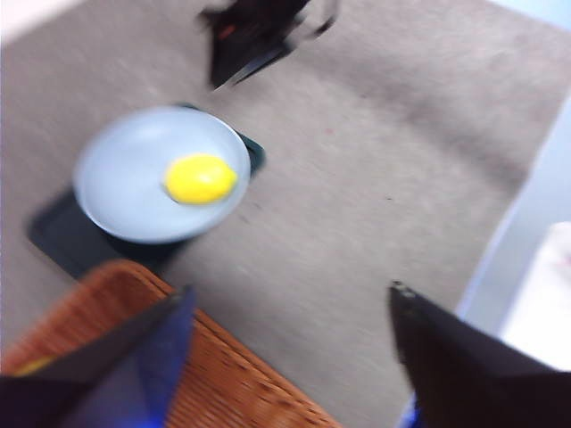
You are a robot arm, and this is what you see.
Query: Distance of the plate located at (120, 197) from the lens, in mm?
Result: Its depth is about 499 mm.
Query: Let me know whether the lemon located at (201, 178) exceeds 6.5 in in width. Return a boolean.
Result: False
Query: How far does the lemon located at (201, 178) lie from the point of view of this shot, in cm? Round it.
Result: Roughly 45 cm.
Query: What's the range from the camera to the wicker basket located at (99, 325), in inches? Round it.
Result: Roughly 16 in.
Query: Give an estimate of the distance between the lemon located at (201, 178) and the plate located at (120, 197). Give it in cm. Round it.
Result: That's roughly 12 cm.
